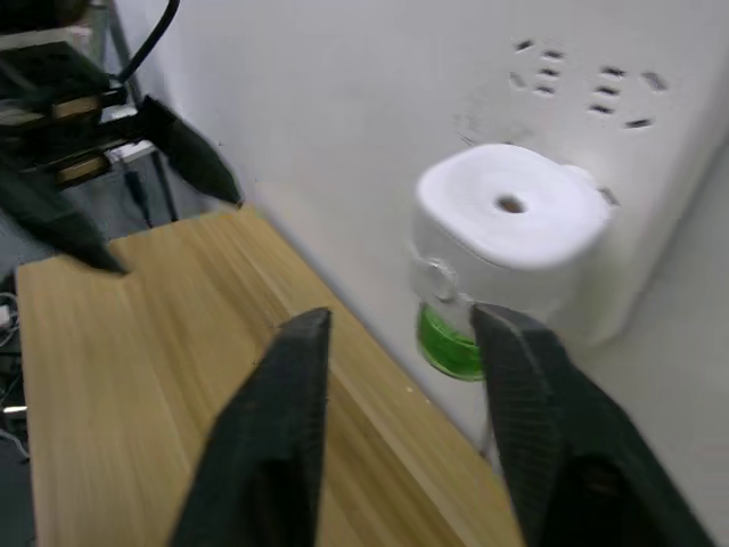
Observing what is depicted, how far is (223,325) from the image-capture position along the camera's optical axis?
1.396 ft

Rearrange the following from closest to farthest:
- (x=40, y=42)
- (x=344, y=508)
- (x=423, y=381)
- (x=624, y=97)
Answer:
(x=624, y=97), (x=40, y=42), (x=344, y=508), (x=423, y=381)

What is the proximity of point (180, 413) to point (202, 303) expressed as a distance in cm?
12.9

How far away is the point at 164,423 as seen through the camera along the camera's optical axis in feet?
1.12

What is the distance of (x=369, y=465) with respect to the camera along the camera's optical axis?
1.062ft

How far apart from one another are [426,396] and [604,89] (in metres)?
0.29

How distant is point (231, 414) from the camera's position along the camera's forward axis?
0.07 m

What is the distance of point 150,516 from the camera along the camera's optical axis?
0.29 m

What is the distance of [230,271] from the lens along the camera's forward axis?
49.1cm

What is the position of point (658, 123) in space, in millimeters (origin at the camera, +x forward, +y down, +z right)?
(133, -47, 89)

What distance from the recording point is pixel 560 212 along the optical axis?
14.7 cm

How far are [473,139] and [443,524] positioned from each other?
245 mm

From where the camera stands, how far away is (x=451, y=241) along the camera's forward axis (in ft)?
0.45

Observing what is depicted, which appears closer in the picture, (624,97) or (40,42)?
(624,97)

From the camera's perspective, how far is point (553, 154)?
0.17 metres

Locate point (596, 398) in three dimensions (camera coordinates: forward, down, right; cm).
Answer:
(6.7, 1.8, 3.5)

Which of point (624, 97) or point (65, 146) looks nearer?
point (624, 97)

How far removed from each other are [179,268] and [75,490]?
24.9 cm

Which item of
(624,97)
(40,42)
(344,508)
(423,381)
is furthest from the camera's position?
(423,381)

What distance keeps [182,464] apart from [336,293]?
0.745ft

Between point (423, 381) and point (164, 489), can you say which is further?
point (423, 381)

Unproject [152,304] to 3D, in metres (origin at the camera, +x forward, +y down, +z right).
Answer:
(0.447, 0.028, -0.215)

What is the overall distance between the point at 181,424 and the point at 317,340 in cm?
30.7
